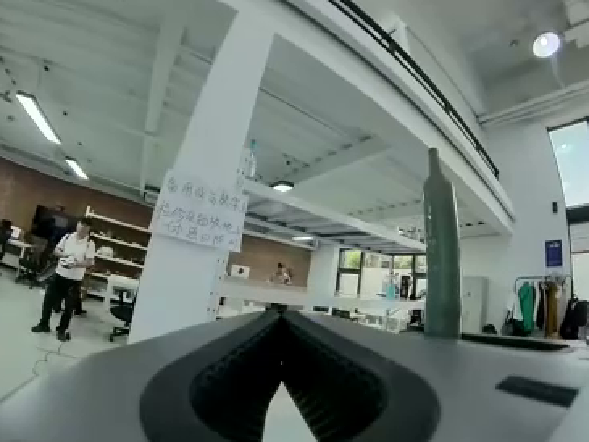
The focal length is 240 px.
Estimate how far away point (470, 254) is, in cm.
423.3
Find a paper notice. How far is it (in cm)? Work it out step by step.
Pixel: (194, 212)
Edge pixels: (159, 201), (242, 222)
Apparent size = √((242 - 159)² + (222 - 201)²) = 86 px
Physical size ≈ 27.4 cm
Distance = focal length × physical size / apparent size = 240 × 27.4 / 86 = 76.5 cm
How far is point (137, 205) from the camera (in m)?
4.852
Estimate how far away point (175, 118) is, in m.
2.415
